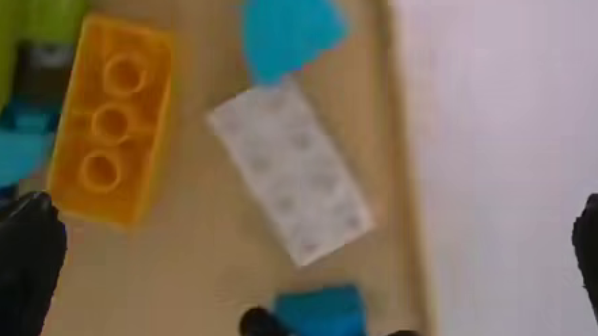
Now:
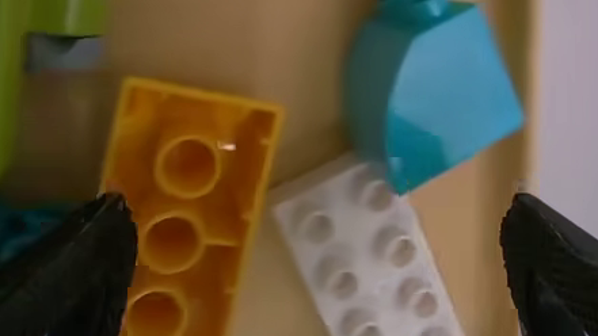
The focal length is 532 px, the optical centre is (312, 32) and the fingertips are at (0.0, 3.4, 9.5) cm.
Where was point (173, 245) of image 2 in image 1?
[113, 127]
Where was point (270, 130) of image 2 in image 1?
[173, 47]
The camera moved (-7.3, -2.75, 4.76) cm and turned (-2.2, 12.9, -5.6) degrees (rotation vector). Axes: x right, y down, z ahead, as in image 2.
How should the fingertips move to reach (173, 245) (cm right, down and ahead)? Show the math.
In image 1: (113, 127)
Lens distortion: small
Without the rotation = (113, 127) rotated by (2.2, -12.9, 5.6) degrees = (-46, 88)
Parallax in x = -46 − 173 = -219 px
Pixels from centre = -46 − 312 = -358 px
Depth = (focal length × move right − pixels from centre × move ahead) ÷ parallax = (532 × (-7.3) − (-358) × 4.76) ÷ (-219) = (-3883.6 − (-1704.08)) ÷ (-219) = -2179.52 ÷ (-219) = 10.0 cm
Right of the camera = (x − centre x) × depth ÷ focal length = (173 − 312) × 10.0 ÷ 532 = -2.6 cm
Down from the camera = (y − centre y) × depth ÷ focal length = (245 − 32) × 10.0 ÷ 532 = 4.0 cm
From the fingertips = (right, down, depth) − fingertips = (-2.6, 4.0, 10.0) − (0.0, 3.4, 9.5) = (-2.6, 0.6, 0.5) cm
Would the fingertips close on that exact spot? maybe
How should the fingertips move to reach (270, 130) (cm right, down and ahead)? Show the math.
In image 1: (173, 47)
Lens distortion: small
Without the rotation = (173, 47) rotated by (2.2, -12.9, 5.6) degrees = (35, 6)
Parallax in x = 35 − 270 = -235 px
Pixels from centre = 35 − 312 = -277 px
Depth = (focal length × move right − pixels from centre × move ahead) ÷ parallax = (532 × (-7.3) − (-277) × 4.76) ÷ (-235) = (-3883.6 − (-1318.52)) ÷ (-235) = -2565.08 ÷ (-235) = 10.9 cm
Right of the camera = (x − centre x) × depth ÷ focal length = (270 − 312) × 10.9 ÷ 532 = -0.9 cm
Down from the camera = (y − centre y) × depth ÷ focal length = (130 − 32) × 10.9 ÷ 532 = 2.0 cm
From the fingertips = (right, down, depth) − fingertips = (-0.9, 2.0, 10.9) − (0.0, 3.4, 9.5) = (-0.9, -1.4, 1.4) cm
Would the fingertips close on that exact spot? no
